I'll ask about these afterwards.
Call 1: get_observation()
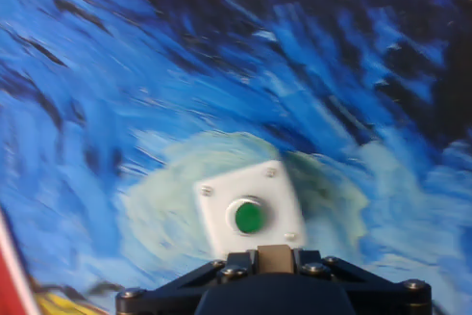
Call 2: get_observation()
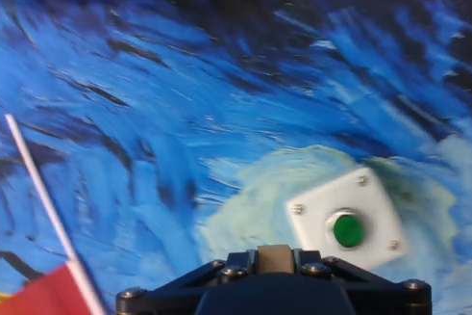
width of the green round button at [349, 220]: 21 mm.
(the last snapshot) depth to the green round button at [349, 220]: 303 mm.
